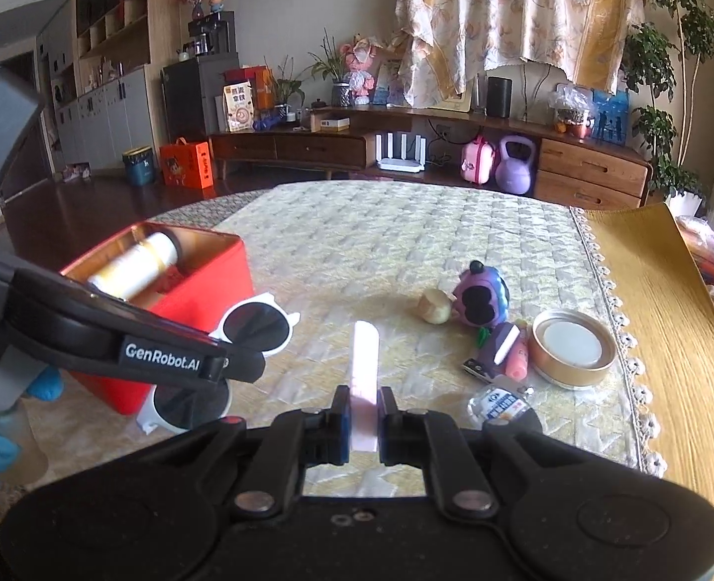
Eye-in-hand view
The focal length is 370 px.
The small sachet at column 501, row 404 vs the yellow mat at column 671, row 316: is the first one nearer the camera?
Yes.
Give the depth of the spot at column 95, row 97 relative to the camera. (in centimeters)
258 centimeters.
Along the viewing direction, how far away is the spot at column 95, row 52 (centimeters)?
248 centimeters.
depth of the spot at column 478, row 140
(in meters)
1.54 meters.
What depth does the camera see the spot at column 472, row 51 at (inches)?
56 inches.
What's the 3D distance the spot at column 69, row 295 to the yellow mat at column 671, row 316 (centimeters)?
49 centimeters.
